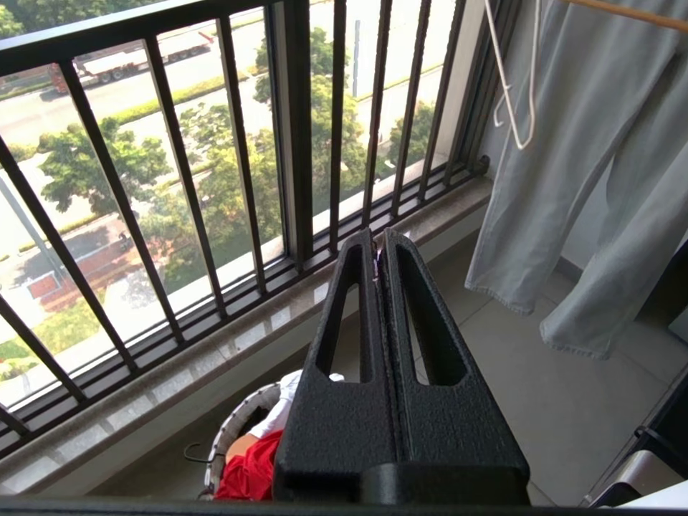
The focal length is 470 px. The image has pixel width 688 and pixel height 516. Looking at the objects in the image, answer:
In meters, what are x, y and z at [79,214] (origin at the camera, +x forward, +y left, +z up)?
(0.874, 0.502, 0.082)

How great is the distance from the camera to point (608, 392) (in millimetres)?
1552

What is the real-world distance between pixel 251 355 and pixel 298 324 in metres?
0.161

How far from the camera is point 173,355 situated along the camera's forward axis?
1.213m

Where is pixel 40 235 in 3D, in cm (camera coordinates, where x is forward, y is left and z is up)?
(84.5, 56.0, 4.1)

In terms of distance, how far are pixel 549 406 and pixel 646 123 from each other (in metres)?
0.999

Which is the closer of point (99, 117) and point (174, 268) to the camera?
point (99, 117)

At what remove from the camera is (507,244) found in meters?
1.167

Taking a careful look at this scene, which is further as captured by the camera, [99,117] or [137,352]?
[137,352]

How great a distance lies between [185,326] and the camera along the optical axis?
4.101ft

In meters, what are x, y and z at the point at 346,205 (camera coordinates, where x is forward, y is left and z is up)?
(1.438, -0.004, 0.160)

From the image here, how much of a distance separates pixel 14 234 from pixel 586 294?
1.112 m

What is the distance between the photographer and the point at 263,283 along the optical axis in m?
1.312

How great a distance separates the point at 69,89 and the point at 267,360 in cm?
91.2

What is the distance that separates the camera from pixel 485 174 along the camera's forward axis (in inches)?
69.42

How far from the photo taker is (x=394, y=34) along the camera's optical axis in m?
1.134

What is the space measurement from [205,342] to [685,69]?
3.928 ft

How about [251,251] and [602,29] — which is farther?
[251,251]

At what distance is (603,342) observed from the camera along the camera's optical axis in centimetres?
105.0

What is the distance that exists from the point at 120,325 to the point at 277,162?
1.817 ft

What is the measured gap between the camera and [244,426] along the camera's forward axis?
44.13 inches
